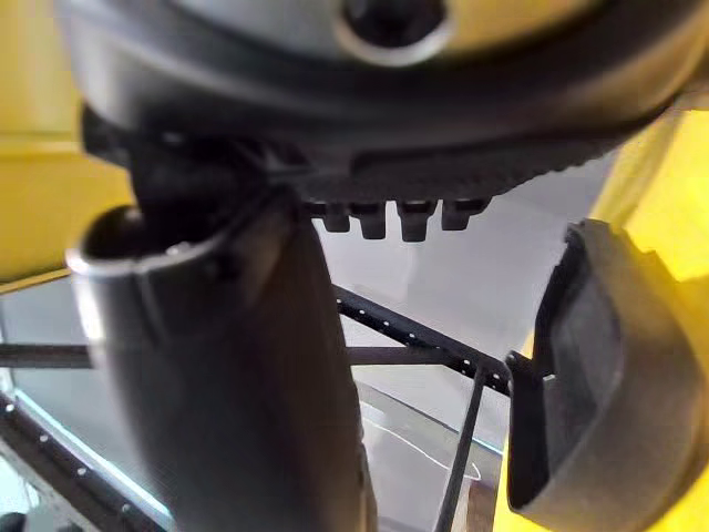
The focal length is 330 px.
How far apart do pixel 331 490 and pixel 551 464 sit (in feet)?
0.724

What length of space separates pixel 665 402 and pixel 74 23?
172 mm

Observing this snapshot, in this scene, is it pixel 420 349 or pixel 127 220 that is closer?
pixel 127 220

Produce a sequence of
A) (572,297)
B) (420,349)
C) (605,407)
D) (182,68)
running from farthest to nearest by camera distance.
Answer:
(420,349) → (572,297) → (605,407) → (182,68)

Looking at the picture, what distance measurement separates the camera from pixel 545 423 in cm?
25.3

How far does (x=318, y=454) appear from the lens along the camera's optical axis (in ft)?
0.210

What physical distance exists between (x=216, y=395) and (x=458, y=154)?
2.33 inches

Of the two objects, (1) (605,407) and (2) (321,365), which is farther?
(1) (605,407)

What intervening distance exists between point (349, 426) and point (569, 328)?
8.63 inches

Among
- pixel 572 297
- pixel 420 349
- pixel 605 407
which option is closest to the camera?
pixel 605 407

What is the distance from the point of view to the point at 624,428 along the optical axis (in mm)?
112

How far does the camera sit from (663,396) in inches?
4.24

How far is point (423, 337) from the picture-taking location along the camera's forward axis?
66.4 centimetres

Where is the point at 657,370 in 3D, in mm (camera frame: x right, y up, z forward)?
(98, -32, 111)

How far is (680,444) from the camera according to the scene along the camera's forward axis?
10.7 centimetres

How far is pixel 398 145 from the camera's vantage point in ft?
0.200

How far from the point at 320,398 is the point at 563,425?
9.39 inches

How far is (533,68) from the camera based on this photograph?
53mm

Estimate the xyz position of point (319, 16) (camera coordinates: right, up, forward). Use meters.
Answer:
(-0.006, 0.036, 0.047)

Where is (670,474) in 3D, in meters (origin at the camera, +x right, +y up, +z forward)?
(0.104, -0.067, 0.110)

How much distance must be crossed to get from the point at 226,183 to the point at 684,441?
0.505 ft

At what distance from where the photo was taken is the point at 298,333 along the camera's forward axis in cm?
6.2
